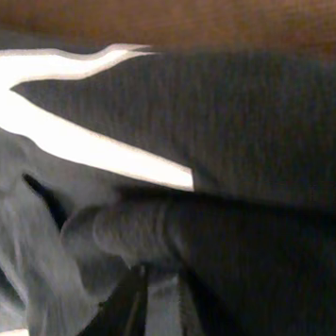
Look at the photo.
Prompt: In this wrist-cam shot, should you move up or down to point straight at the cloth at [288, 170]? Use a full sentence.
Response: In image space, the end effector points at the cloth at [288, 170] after moving up.

Prompt: quick check: the cloth at [288, 170] left or right of the tool tip
Tell me briefly.
Response: Measured against the claw, the cloth at [288, 170] lies right.

Prompt: The cloth at [288, 170] is how far from the camera? Use a full sentence.
Response: As far as I can tell, the cloth at [288, 170] is 3 in from the camera.

